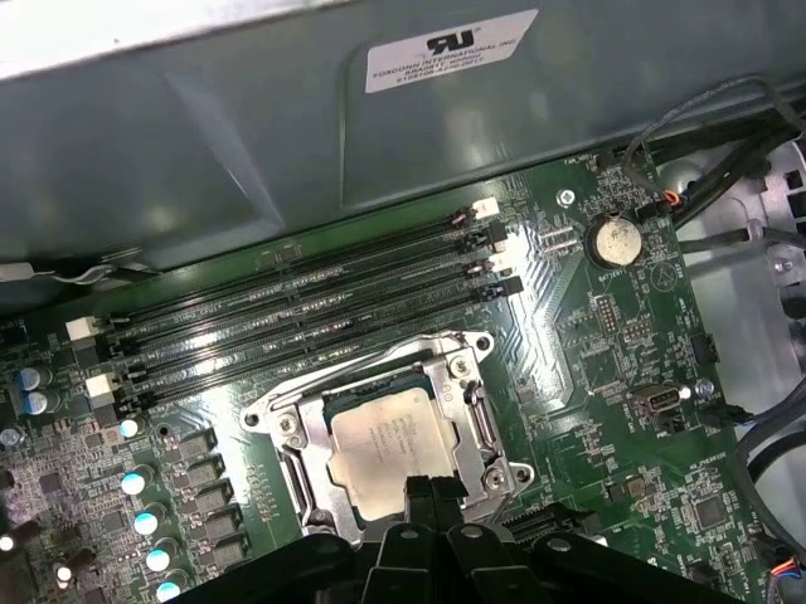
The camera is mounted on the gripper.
Range to the coin battery? Roughly is fine.
About 8 inches

What would you say the width of the coin battery is? Roughly is fine.
About 1 inch

How far away from the viewer does the cpu cover sit? Roughly is fine.
About 8 inches

